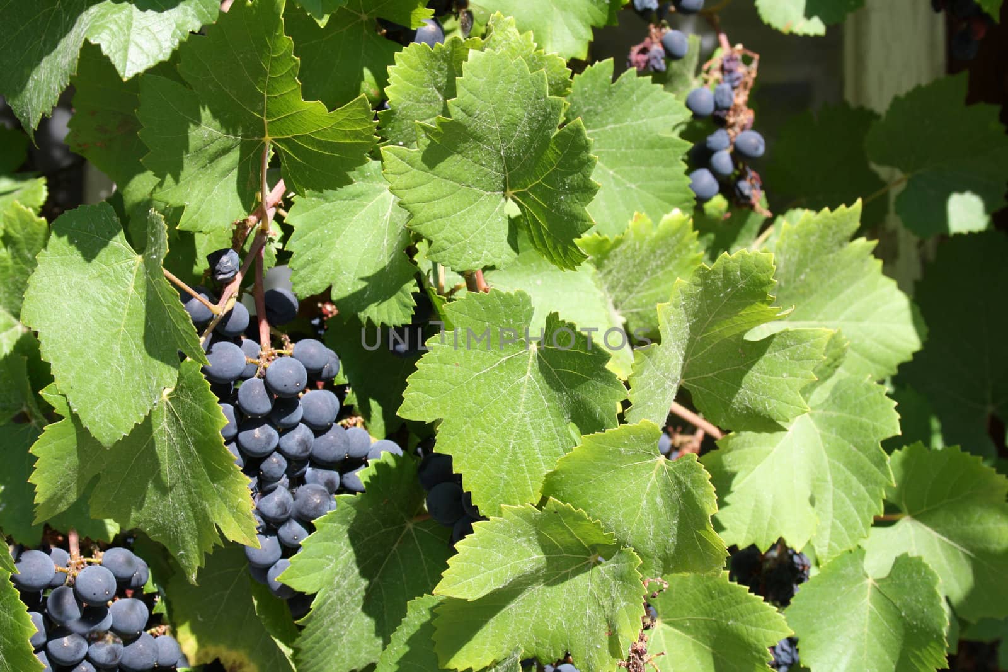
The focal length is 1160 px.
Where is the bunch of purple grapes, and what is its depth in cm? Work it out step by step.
Location: (725, 140)
Endpoints: (723, 57), (727, 196)
Size in the image = sqrt((727 - 723)^2 + (196 - 57)^2) = 139 px
Real size: about 7.7 cm
Distance = focal length * real size / size in the image = 1160 * 7.7 / 139 = 64.3 cm
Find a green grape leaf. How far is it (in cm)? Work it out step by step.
Location: (108, 318)
Endpoints: (85, 206), (128, 431)
Size in the image = sqrt((128 - 85)^2 + (431 - 206)^2) = 229 px
Real size: about 9.5 cm
Distance = focal length * real size / size in the image = 1160 * 9.5 / 229 = 48.1 cm
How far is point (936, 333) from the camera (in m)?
0.780
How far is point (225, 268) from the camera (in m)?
0.503
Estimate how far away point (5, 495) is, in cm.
51.9
